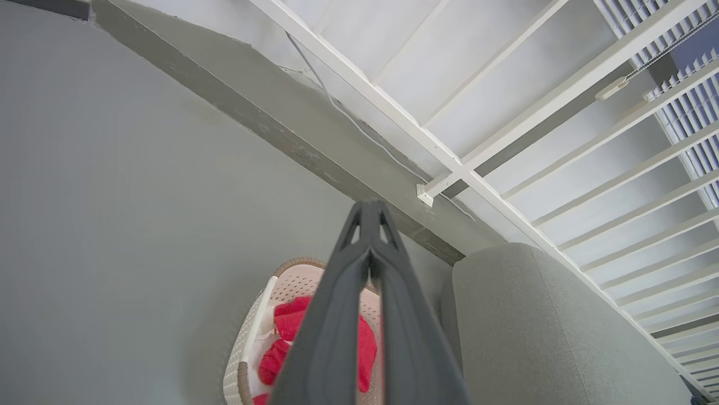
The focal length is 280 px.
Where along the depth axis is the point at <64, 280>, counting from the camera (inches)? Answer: 13.4 inches
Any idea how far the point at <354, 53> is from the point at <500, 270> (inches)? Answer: 30.4 inches
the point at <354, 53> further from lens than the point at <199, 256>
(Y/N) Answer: Y
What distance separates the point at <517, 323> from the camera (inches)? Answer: 20.8 inches
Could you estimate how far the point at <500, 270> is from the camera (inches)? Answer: 24.7 inches
